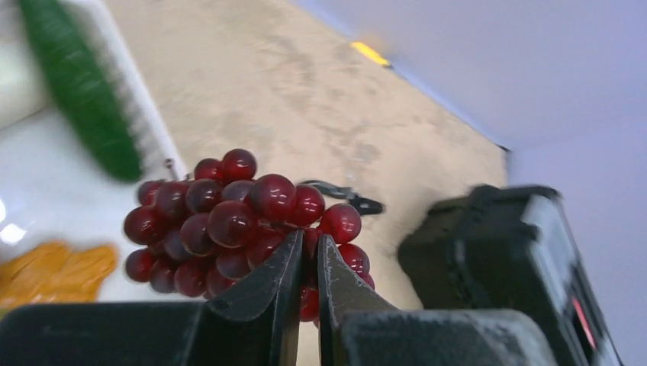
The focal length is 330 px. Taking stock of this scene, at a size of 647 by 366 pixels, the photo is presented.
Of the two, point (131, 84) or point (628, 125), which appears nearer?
point (131, 84)

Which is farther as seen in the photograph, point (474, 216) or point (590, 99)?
point (590, 99)

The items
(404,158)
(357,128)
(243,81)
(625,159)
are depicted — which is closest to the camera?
(243,81)

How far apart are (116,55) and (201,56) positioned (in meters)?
0.127

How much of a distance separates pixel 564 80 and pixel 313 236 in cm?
74.0

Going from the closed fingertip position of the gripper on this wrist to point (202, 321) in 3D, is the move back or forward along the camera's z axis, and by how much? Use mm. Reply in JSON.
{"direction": "back", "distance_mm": 116}

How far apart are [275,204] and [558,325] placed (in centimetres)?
45.8

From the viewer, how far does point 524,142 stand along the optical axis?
0.914 m

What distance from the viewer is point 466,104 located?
0.762 meters

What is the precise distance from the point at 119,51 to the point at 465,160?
0.707 meters

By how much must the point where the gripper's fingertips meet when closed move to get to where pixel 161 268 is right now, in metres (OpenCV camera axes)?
(-0.079, 0.019, 0.021)

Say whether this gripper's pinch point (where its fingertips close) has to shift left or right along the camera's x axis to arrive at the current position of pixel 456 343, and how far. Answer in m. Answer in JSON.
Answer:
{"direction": "right", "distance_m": 0.019}

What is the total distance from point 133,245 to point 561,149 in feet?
3.288

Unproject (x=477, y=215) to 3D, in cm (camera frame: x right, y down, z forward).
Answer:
(22.4, 4.6, 49.1)

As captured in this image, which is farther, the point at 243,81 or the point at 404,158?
the point at 404,158

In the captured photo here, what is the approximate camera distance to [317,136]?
1.596 ft

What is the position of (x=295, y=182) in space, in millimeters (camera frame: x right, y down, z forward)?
(-43, -2, 446)

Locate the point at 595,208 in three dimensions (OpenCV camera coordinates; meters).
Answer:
(0.644, 0.058, 0.783)

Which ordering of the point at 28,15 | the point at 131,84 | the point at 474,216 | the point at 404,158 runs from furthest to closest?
the point at 404,158 → the point at 474,216 → the point at 131,84 → the point at 28,15

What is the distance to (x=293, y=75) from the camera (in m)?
0.477

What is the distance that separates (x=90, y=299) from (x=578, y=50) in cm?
78.3

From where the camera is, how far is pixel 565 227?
0.497 metres

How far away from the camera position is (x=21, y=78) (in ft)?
0.793

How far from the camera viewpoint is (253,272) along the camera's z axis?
0.094 meters

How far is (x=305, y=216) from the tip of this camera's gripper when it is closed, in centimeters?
1.1

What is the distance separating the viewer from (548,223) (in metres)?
0.449

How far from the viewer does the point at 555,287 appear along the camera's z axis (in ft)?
1.416
